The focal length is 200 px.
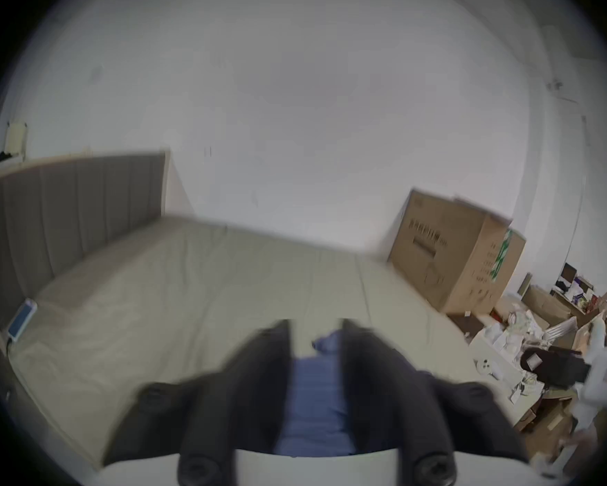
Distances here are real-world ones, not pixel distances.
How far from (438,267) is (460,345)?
399 mm

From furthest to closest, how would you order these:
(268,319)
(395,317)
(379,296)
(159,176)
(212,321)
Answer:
(159,176) > (379,296) > (395,317) > (268,319) > (212,321)

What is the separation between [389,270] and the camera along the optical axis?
3.493 feet

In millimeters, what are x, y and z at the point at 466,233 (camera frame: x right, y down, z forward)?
(700, -40, 655)

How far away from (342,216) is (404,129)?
675 millimetres

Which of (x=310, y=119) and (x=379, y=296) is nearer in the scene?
(x=379, y=296)

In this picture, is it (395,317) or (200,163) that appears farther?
(200,163)

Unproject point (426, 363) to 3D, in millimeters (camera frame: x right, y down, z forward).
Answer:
(357, 361, 433)

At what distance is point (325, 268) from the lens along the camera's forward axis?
89.8cm

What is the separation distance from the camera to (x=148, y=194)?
2.674 ft

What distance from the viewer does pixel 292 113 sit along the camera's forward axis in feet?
2.989

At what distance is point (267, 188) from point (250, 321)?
77.1 cm

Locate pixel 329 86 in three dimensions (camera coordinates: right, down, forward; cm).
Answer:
(12.8, -86.2, 85.2)

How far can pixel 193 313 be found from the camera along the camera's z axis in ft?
1.464

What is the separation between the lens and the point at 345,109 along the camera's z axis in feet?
2.985

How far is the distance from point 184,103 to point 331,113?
86.6 cm

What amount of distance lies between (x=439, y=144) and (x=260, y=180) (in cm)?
116.9

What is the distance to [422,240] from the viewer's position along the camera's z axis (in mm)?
951

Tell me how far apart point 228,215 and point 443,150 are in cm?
145.5

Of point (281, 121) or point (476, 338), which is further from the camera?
point (281, 121)

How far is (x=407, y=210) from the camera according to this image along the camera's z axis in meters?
1.137

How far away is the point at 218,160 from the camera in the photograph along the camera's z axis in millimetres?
984

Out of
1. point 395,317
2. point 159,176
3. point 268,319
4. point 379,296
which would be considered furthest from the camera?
point 159,176
